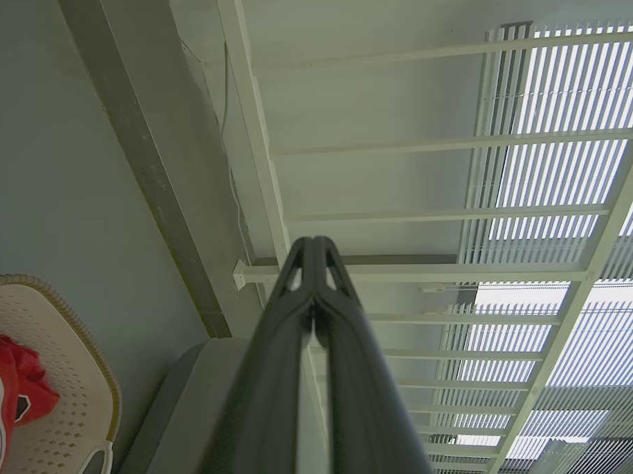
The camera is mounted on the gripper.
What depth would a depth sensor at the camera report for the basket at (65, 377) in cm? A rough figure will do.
43
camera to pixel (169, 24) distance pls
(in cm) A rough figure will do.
70
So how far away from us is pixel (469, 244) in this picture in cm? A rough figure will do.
101
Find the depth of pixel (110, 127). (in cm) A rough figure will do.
61
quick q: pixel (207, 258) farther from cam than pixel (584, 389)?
No.
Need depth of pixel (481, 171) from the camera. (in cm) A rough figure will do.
88
